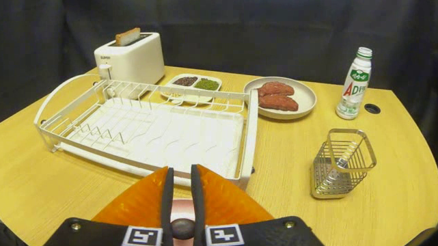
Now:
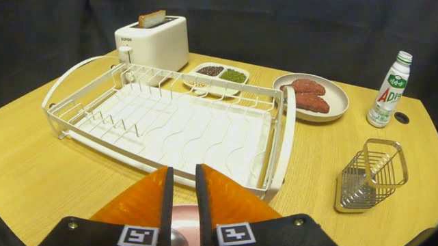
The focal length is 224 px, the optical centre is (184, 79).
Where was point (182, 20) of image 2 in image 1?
[156, 35]
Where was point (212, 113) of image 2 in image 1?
[188, 119]
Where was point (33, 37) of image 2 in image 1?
[16, 57]
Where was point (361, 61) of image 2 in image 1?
[326, 60]
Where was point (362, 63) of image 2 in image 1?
[328, 61]
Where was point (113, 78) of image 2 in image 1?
[96, 94]
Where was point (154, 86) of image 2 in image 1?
[134, 99]
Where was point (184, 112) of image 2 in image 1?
[162, 120]
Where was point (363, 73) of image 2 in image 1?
[330, 71]
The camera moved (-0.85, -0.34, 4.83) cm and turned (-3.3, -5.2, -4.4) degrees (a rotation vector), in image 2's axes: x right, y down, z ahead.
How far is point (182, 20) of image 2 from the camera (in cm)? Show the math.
In image 1: (156, 35)
Lens distortion: too large to triangulate
Depth by eye ≈ 63.3 cm
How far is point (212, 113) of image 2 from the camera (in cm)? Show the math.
In image 1: (188, 119)
Lens distortion: too large to triangulate
Depth by eye ≈ 44.8 cm
